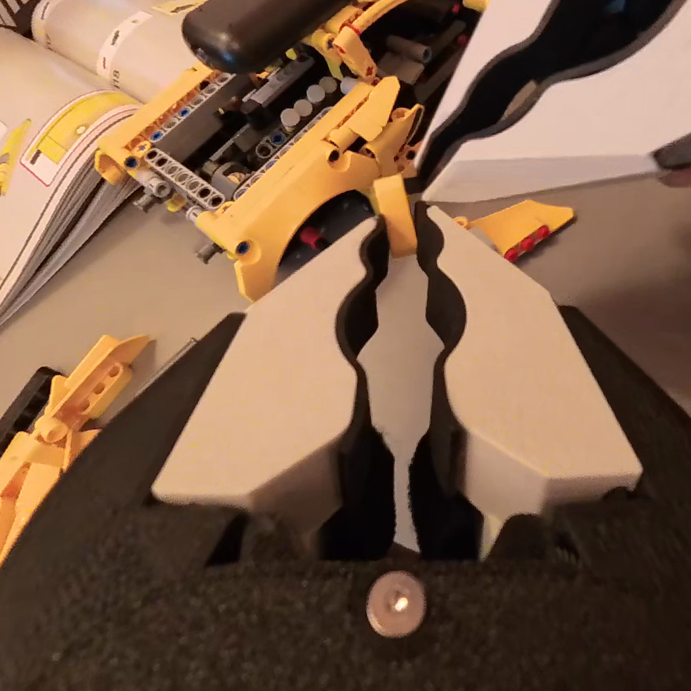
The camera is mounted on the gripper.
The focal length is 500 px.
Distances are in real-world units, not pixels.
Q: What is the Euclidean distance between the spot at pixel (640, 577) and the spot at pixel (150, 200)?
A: approximately 22.4 cm
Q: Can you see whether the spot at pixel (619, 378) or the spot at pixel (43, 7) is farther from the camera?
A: the spot at pixel (43, 7)
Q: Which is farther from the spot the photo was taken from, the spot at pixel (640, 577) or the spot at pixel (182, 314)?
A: the spot at pixel (182, 314)
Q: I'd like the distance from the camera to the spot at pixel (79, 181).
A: approximately 24.6 cm
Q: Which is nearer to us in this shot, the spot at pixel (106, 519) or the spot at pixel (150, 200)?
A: the spot at pixel (106, 519)
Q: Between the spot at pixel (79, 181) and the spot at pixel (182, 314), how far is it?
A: approximately 8.6 cm
